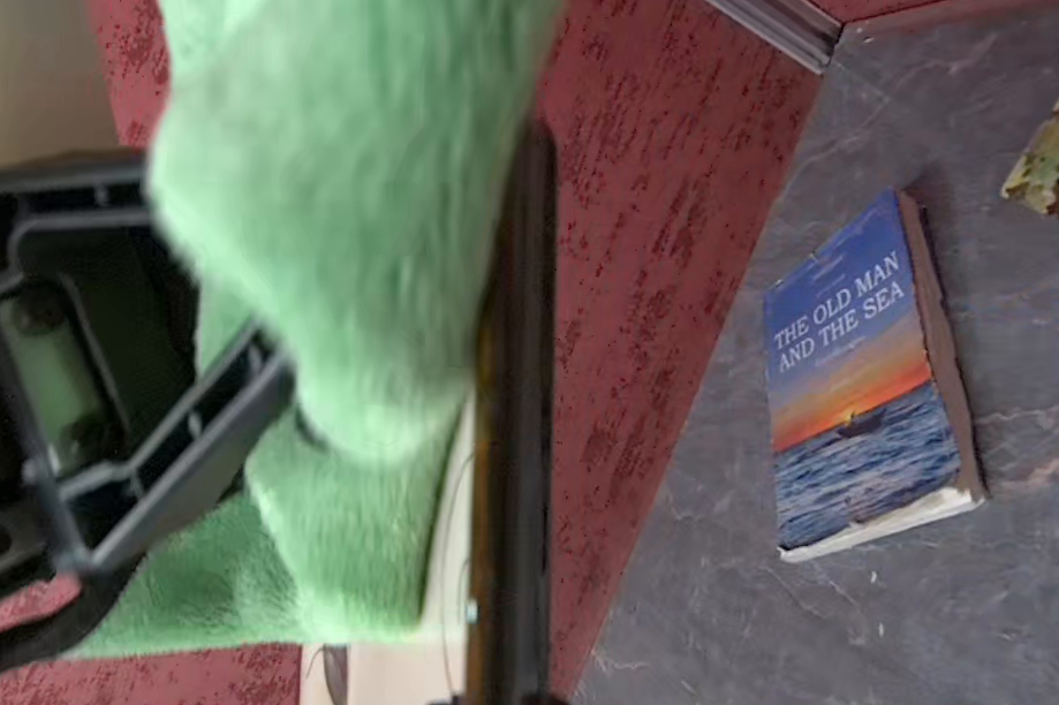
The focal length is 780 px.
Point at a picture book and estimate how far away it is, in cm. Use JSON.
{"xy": [879, 471], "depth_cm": 49.0}
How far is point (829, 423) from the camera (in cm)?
54.1
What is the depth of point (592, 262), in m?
0.730
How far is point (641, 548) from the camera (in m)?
0.702
